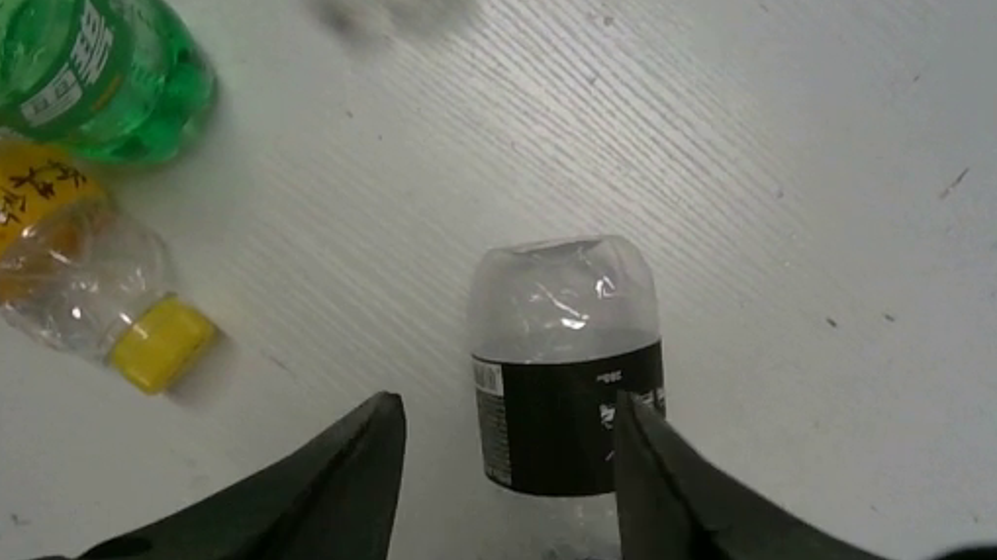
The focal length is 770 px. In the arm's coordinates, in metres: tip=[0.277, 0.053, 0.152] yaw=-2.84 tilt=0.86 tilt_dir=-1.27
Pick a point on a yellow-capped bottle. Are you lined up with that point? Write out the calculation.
Yellow-capped bottle: pixel (49, 255)
Going straight down, the gripper lands at: (518, 371)
Error right in the picture: about -0.153 m
Error up in the picture: about 0.035 m
Picture right, in the arm's axes = (cos(yaw), sin(yaw)) = (cos(-2.84), sin(-2.84)) = (-0.955, -0.297)
Picture up, in the arm's axes = (-sin(yaw), cos(yaw)) = (0.297, -0.955)
Move = error right * picture right + error up * picture up = -0.153 * (-0.955, -0.297) + 0.035 * (0.297, -0.955) = (0.157, 0.012) m
Target = tip + move = (0.277, 0.053) + (0.157, 0.012) = (0.434, 0.065) m
Length of the move = sqrt(0.157^2 + 0.012^2) = 0.157 m
Lined up (within 0.02 m)? 0.157 >= 0.02, so no
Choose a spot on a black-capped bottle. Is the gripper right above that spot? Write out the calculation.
Black-capped bottle: pixel (563, 363)
Going straight down, the gripper lands at: (518, 371)
Error right in the picture: about 0.014 m
Error up in the picture: about 0.003 m
Picture right, in the arm's axes = (cos(yaw), sin(yaw)) = (cos(-2.84), sin(-2.84)) = (-0.955, -0.297)
Picture up, in the arm's axes = (-sin(yaw), cos(yaw)) = (0.297, -0.955)
Move = error right * picture right + error up * picture up = 0.014 * (-0.955, -0.297) + 0.003 * (0.297, -0.955) = (-0.012, -0.007) m
Target = tip + move = (0.277, 0.053) + (-0.012, -0.007) = (0.265, 0.046) m
Length of the move = sqrt((-0.012)^2 + (-0.007)^2) = 0.014 m
Lined up (within 0.02 m)? 0.014 < 0.02, so yes
